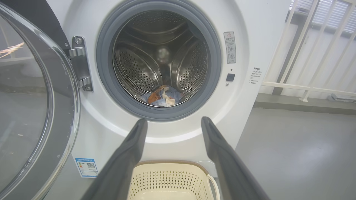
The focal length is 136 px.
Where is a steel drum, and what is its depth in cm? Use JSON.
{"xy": [161, 55], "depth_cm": 68.3}
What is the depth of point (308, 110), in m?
1.404
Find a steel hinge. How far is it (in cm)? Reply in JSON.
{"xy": [80, 64], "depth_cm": 32.9}
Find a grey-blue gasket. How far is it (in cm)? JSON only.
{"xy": [107, 55], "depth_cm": 34.1}
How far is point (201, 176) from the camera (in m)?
0.494
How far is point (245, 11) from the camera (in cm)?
30.4
